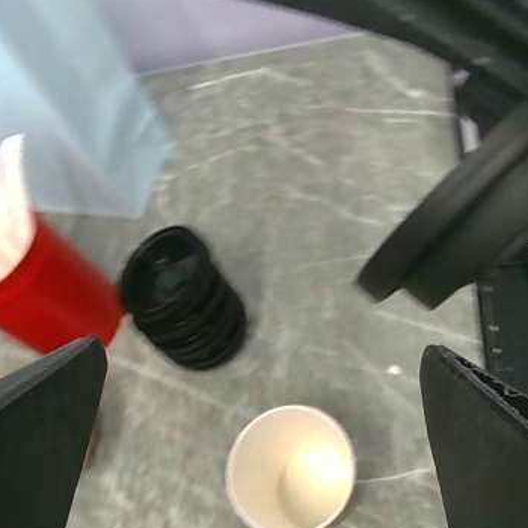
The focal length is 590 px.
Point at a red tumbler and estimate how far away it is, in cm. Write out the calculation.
Location: (55, 299)
Edges: (0, 329), (56, 232)
Span in the image = √((56 − 0)² + (329 − 232)²) = 112 px
Real span ≈ 9.7 cm
Distance from the camera = focal length × real span / span in the image = 590 × 9.7 / 112 = 51.1 cm
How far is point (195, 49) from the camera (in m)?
0.787
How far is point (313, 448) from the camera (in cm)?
46.5
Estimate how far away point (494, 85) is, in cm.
14.2
